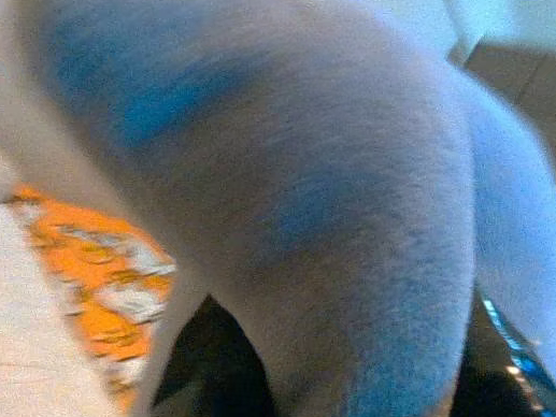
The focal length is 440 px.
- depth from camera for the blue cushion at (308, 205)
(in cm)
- 5.9 cm
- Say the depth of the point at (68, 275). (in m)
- 0.847 m
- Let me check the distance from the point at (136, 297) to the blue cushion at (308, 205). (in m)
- 0.923 m
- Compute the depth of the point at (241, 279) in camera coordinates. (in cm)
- 6.4 cm
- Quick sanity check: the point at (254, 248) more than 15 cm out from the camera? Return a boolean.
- false
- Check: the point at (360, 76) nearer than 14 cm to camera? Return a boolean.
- true
